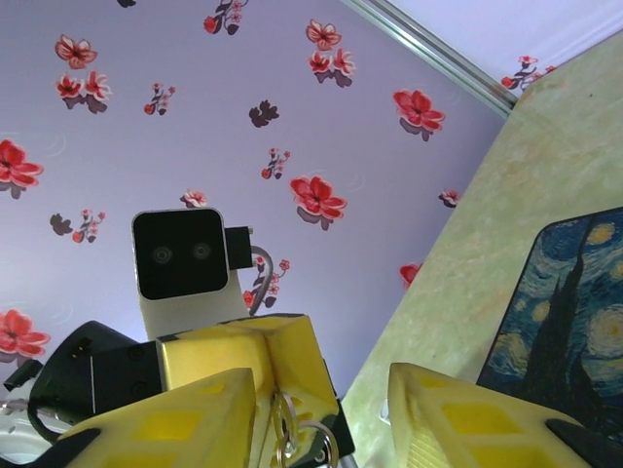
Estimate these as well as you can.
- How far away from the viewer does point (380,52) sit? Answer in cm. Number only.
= 76.4
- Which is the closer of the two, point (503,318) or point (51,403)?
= point (51,403)
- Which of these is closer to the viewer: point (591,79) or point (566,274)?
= point (566,274)
